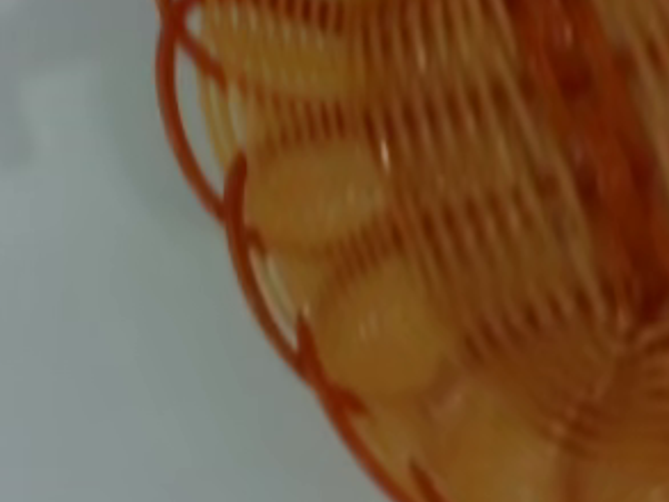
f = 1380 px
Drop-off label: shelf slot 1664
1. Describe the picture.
A blurry close-up shows part of an orange-brown woven basket with a reddish looped rim against a plain pale surface.
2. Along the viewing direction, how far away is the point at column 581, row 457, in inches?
Its depth is about 9.4 inches.
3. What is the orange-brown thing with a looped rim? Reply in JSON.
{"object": "wicker basket"}
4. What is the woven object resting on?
A pale, plain surface
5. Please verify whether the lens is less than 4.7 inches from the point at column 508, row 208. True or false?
false
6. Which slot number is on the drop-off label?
The drop-off label says shelf slot 1664.
